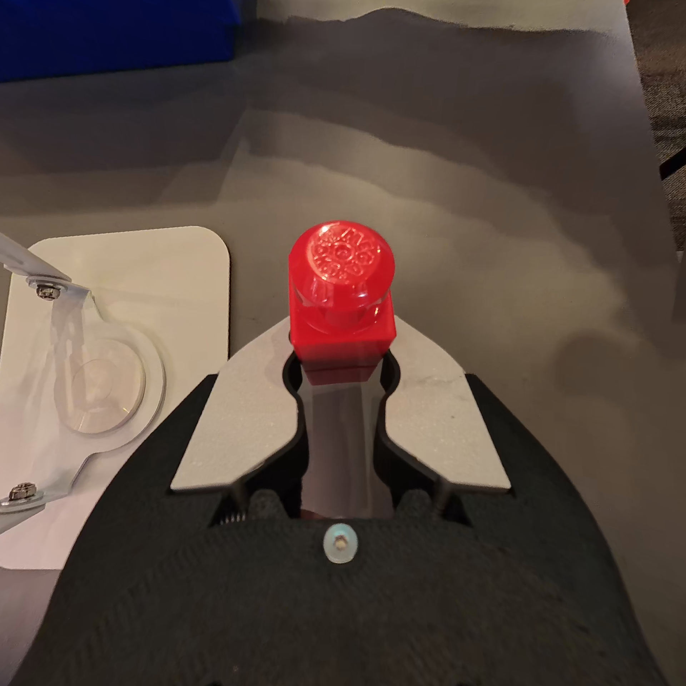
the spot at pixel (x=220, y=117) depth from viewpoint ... 228 millimetres
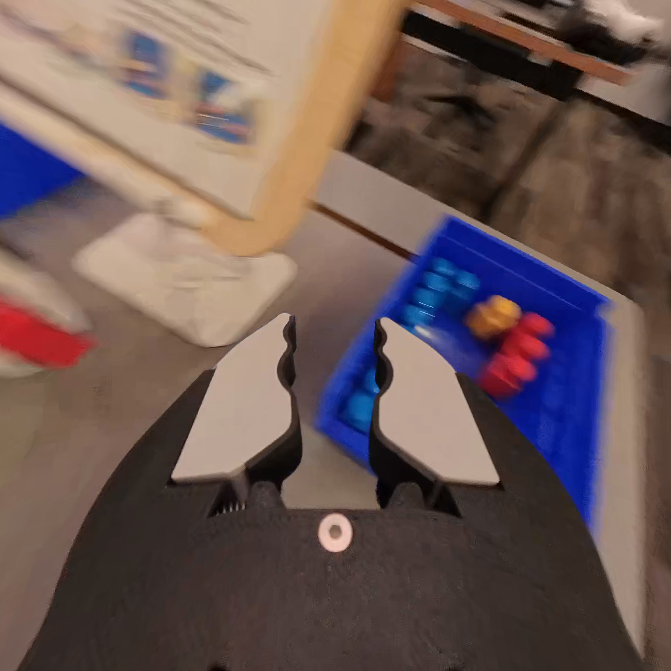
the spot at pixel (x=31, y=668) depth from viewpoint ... 39 millimetres
